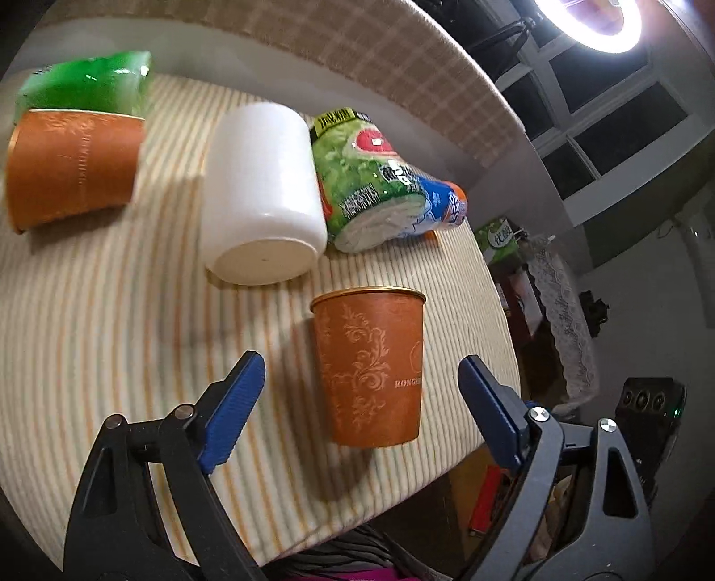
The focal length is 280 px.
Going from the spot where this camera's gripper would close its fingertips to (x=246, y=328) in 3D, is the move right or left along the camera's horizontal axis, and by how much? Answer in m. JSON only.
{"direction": "left", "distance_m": 0.069}

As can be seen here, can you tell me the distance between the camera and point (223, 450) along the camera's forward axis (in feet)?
0.223

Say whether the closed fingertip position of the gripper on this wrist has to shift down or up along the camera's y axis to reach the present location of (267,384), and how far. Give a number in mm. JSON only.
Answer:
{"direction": "down", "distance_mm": 26}

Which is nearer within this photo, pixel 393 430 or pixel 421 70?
pixel 393 430

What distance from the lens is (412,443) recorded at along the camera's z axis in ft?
0.643

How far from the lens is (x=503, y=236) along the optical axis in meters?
0.757

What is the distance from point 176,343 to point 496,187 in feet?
2.333

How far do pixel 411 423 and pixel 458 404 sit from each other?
0.149m

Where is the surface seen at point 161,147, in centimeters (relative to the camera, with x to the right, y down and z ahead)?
(-15.6, -10.7, 15.5)

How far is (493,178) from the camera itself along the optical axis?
56.6 centimetres

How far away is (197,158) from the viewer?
0.176m

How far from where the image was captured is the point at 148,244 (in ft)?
0.435

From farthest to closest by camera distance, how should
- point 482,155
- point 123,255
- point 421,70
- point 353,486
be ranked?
point 482,155, point 421,70, point 353,486, point 123,255

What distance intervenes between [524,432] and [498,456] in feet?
0.045

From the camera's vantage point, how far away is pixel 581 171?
1422mm

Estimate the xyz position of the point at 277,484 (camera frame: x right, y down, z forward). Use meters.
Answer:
(-0.048, 0.118, 0.124)

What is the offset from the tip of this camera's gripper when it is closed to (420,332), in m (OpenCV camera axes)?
(0.036, -0.007, 0.023)

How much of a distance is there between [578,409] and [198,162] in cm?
136.3

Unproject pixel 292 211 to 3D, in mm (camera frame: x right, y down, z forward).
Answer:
(-32, -35, 128)

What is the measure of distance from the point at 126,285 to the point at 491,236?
2.915 feet

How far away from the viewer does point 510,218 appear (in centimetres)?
78.7

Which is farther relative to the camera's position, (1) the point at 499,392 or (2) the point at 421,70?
(2) the point at 421,70

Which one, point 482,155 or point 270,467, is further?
point 482,155

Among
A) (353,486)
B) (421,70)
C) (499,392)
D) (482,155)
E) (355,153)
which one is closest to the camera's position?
(499,392)

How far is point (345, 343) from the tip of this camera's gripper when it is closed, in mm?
11

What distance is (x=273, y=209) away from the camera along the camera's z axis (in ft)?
0.399

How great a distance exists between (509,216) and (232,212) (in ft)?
2.892
